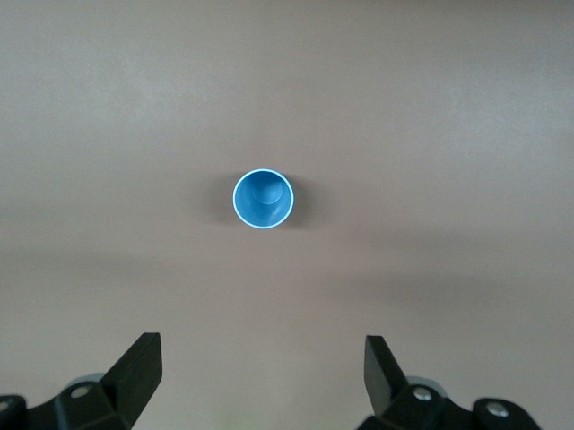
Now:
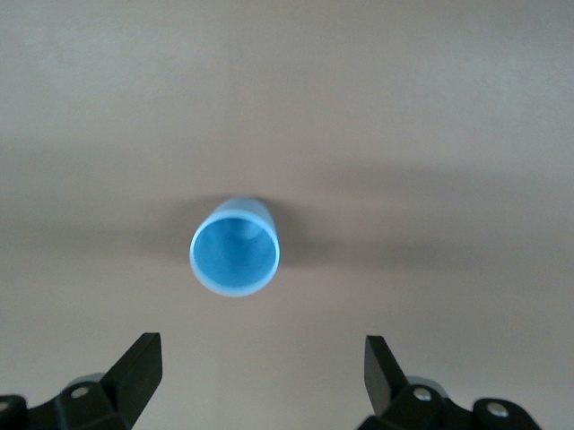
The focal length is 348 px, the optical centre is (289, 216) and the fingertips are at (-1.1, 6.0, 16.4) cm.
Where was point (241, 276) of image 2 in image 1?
[265, 220]
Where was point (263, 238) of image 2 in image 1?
[281, 198]
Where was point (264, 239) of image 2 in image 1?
[282, 201]
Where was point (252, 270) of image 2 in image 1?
[273, 217]
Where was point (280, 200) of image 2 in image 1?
[295, 173]
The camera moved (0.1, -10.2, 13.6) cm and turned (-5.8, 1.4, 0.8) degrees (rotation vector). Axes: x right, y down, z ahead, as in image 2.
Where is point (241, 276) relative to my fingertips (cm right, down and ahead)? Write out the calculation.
Match in image 1: (265, 220)
Lens distortion: small
Without the rotation = (265, 220) rotated by (5.8, -1.4, -0.8) degrees = (256, 185)
Disparity in y = 185 − 276 = -91 px
Pixels from centre = 185 − 216 = -31 px
Depth = (focal length × move down − pixels from centre × move ahead) ÷ disparity = (348 × (-10.2) − (-31) × 13.6) ÷ (-91) = (-3549.6 − (-421.6)) ÷ (-91) = -3128 ÷ (-91) = 34.4 cm
Right of the camera = (x − centre x) × depth ÷ focal length = (241 − 289) × 34.4 ÷ 348 = -4.7 cm
Down from the camera = (y − centre y) × depth ÷ focal length = (276 − 216) × 34.4 ÷ 348 = 5.9 cm
From the fingertips = (right, down, depth) − fingertips = (-4.7, 5.9, 34.4) − (-1.1, 6.0, 16.4) = (-3.6, -0.1, 18.0) cm
Would closing now pinch that exact spot? no
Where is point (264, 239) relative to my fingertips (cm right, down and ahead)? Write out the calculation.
Match in image 1: (282, 201)
Lens distortion: small
Without the rotation = (282, 201) rotated by (5.8, -1.4, -0.8) degrees = (273, 166)
Disparity in y = 166 − 239 = -73 px
Pixels from centre = 166 − 216 = -50 px
Depth = (focal length × move down − pixels from centre × move ahead) ÷ disparity = (348 × (-10.2) − (-50) × 13.6) ÷ (-73) = (-3549.6 − (-680)) ÷ (-73) = -2869.6 ÷ (-73) = 39.3 cm
Right of the camera = (x − centre x) × depth ÷ focal length = (264 − 289) × 39.3 ÷ 348 = -2.8 cm
Down from the camera = (y − centre y) × depth ÷ focal length = (239 − 216) × 39.3 ÷ 348 = 2.6 cm
From the fingertips = (right, down, depth) − fingertips = (-2.8, 2.6, 39.3) − (-1.1, 6.0, 16.4) = (-1.7, -3.4, 22.9) cm
Would closing now pinch that exact spot? no
